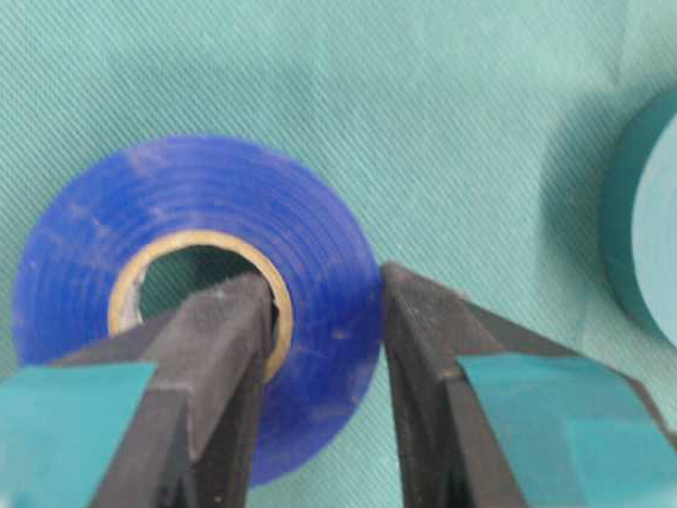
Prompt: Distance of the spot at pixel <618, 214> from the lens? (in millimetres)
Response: 165

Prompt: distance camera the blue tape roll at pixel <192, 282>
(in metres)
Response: 0.167

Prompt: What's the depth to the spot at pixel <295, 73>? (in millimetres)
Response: 163

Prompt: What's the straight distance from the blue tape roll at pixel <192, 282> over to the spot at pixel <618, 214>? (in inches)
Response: 3.7

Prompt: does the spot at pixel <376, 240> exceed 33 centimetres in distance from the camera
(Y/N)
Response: N

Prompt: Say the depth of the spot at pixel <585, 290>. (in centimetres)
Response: 17.6

